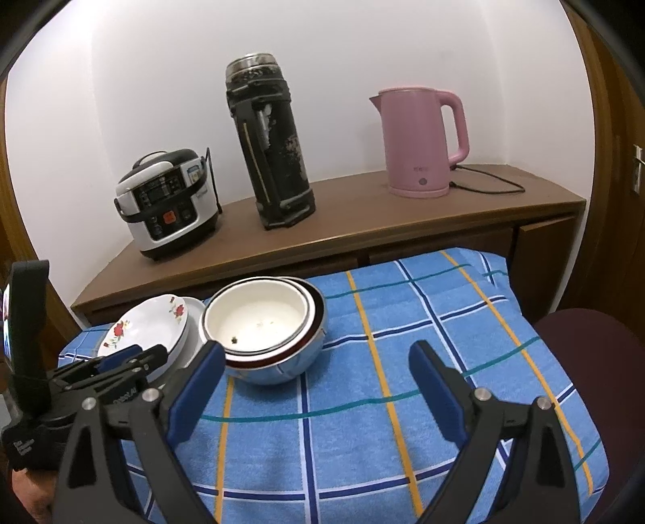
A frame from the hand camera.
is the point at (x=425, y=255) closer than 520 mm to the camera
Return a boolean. True
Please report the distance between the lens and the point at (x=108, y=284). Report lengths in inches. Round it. 17 in.
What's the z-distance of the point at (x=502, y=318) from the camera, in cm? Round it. 23 cm.
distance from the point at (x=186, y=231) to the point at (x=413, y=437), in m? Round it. 0.49 m.
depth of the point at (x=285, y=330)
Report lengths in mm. 279 mm.
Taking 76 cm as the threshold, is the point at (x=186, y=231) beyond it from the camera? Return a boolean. False
